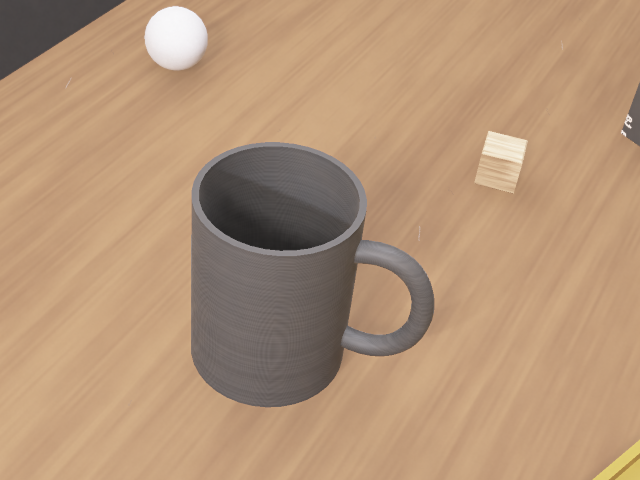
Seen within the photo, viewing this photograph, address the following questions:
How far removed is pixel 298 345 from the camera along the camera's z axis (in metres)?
0.421

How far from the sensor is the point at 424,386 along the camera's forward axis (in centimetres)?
46.3

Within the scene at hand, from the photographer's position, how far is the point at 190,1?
0.704m

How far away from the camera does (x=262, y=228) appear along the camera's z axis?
0.465m

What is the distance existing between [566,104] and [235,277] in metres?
0.339

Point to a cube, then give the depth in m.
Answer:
(501, 162), 0.564 m

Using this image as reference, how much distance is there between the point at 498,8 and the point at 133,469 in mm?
470

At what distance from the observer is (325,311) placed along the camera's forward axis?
1.361 feet

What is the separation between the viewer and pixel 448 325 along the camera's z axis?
1.620ft

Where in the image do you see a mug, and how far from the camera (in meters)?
(285, 298), 0.399 meters

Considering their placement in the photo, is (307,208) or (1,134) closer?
(307,208)

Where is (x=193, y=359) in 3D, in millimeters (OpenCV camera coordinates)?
(-59, 56, 460)

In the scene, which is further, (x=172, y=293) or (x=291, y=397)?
(x=172, y=293)

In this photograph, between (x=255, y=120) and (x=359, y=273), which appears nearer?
(x=359, y=273)

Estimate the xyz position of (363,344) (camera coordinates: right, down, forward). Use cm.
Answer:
(2.0, 4.7, 44.5)

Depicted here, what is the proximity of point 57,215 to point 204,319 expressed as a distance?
0.468ft

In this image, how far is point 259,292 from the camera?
0.397 meters

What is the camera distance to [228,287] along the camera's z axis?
1.316 ft

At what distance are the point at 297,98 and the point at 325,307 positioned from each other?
0.246 m
